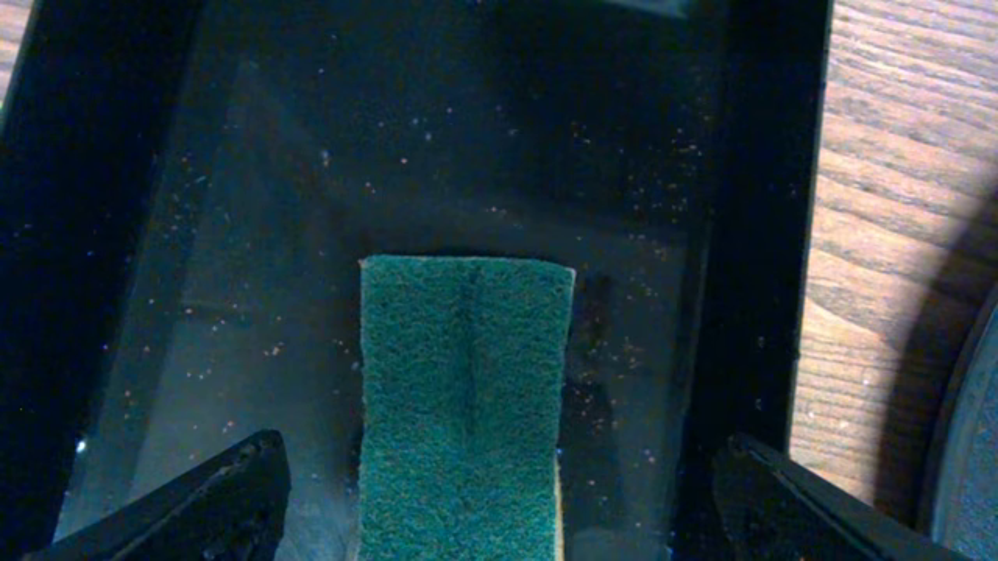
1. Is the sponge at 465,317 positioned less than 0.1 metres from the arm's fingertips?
Yes
